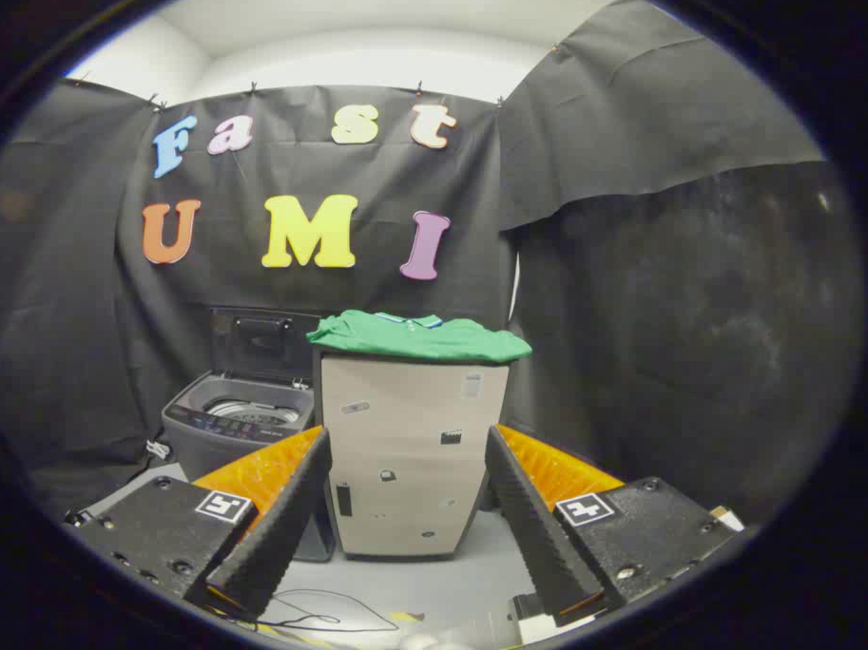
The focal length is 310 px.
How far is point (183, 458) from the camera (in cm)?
48.2
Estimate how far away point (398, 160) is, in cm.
108.0
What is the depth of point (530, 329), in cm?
105.4
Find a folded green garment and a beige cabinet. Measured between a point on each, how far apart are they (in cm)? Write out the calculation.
Folded green garment: at (422, 337), depth ~ 60.6 cm
Beige cabinet: at (408, 459), depth ~ 57.0 cm
Offset in the image plane ~ 29.6 cm
Depth offset = 60.6 - 57.0 = 3.6 cm
Total distance = sqrt(offset in the image plane**2 + depth offset**2) = sqrt(29.6**2 + 3.6**2) = 29.8 cm
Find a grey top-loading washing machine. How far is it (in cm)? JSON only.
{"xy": [239, 427], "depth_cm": 55.3}
